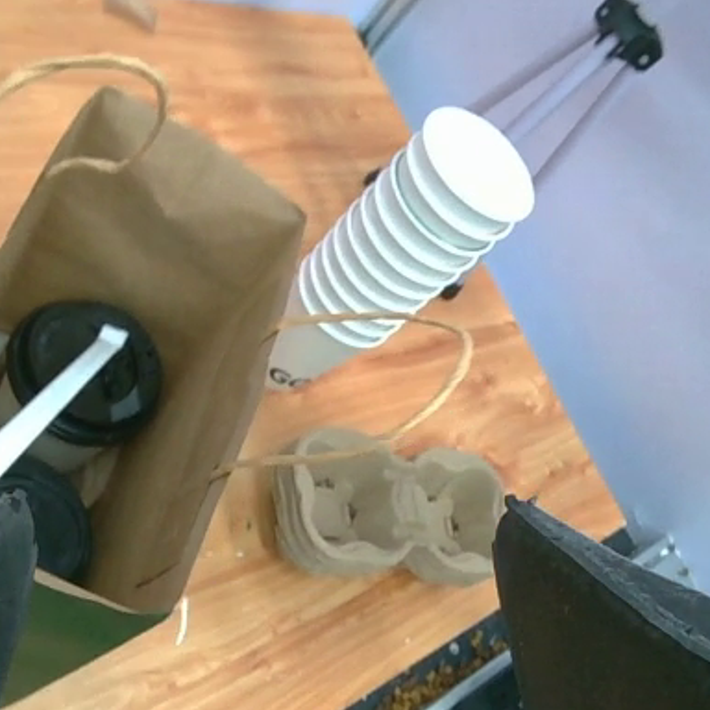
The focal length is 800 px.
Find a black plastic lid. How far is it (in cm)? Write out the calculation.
Pixel: (111, 409)
Edges: (31, 315), (142, 426)
Size in pixels = sqrt((142 - 31)**2 + (426 - 315)**2) = 157 px
True size ~ 8.6 cm
Distance from the camera = focal length * true size / size in pixels = 800 * 8.6 / 157 = 43.8 cm
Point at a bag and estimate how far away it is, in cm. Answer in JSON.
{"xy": [156, 230], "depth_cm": 41.5}
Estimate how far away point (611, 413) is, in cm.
91.5
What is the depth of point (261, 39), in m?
0.90
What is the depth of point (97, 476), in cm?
50.4
